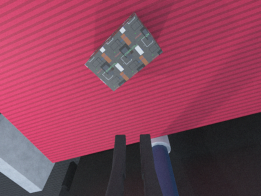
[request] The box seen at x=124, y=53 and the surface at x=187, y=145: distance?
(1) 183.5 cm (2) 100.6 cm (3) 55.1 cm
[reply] (3)
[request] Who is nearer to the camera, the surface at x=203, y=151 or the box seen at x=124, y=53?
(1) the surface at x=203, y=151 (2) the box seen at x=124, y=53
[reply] (2)
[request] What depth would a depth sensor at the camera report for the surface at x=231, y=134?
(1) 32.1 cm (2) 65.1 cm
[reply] (2)
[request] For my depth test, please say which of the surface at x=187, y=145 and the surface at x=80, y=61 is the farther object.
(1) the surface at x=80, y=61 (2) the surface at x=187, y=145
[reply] (2)
